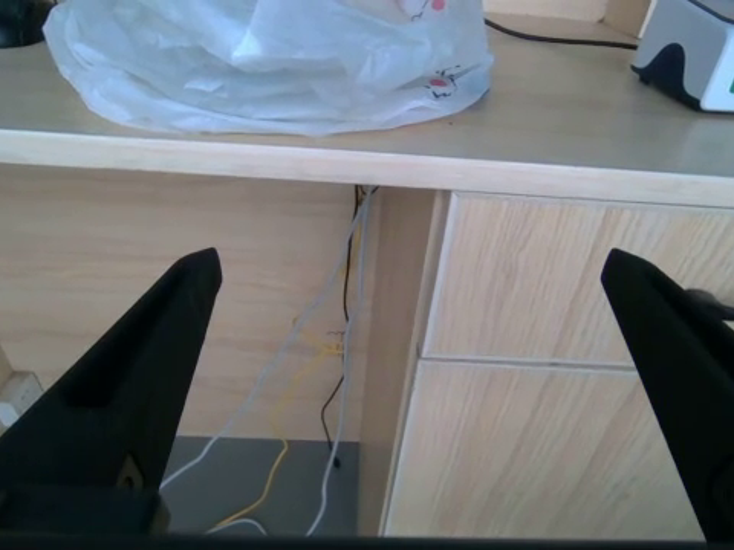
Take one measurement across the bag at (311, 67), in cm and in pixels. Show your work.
True size: about 25.3 cm
Endpoints: (58, 67), (490, 67)
Size in the image = 490 - 58 = 432 px
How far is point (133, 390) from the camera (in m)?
0.084
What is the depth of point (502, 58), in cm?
43.7
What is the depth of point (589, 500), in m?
0.469
